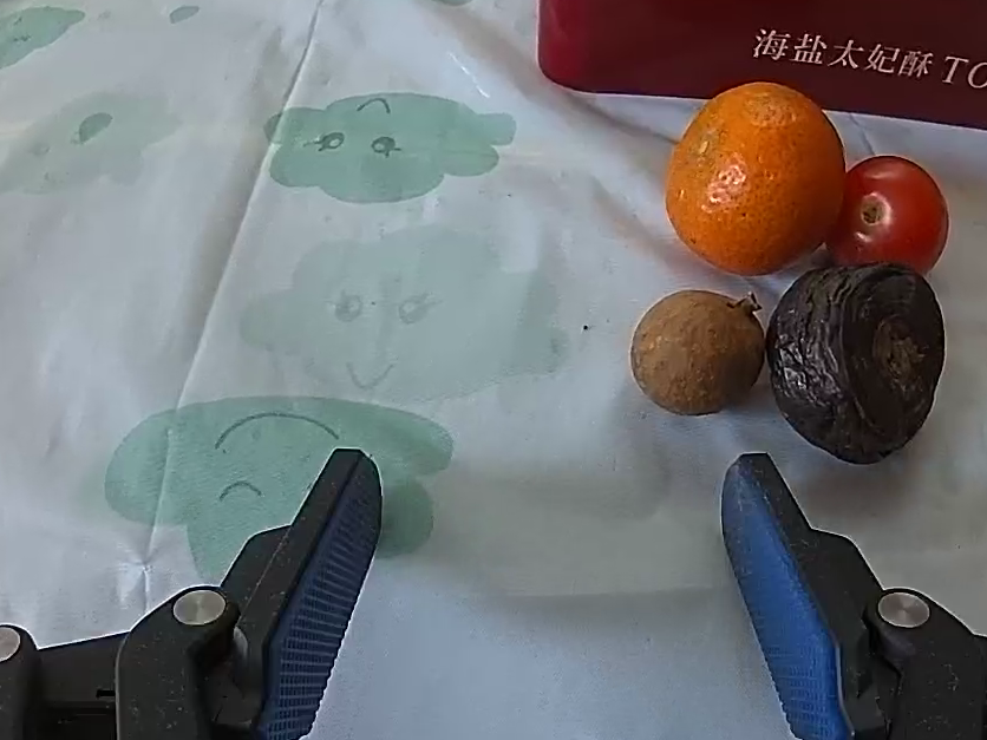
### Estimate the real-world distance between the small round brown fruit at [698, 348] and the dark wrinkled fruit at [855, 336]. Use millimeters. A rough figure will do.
About 29mm.

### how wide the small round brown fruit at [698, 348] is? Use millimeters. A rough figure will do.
I'd put it at 25mm.

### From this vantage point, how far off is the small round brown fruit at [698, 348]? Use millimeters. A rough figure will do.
128mm from the camera.

